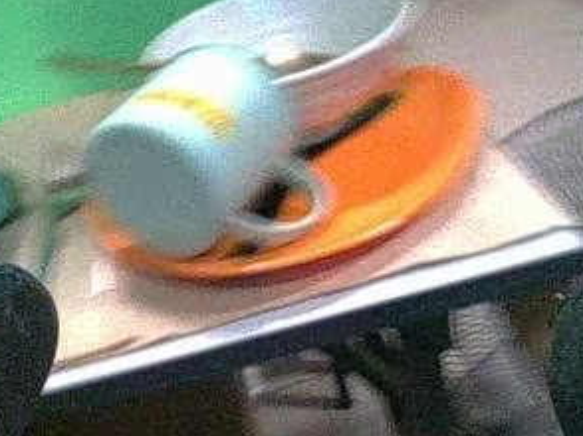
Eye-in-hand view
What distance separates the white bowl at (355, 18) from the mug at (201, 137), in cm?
19.8 cm or so.

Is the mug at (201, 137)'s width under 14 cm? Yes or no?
yes

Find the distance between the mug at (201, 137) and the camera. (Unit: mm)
Roughly 342 mm from the viewpoint.

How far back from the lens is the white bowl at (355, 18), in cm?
About 49.2 cm.

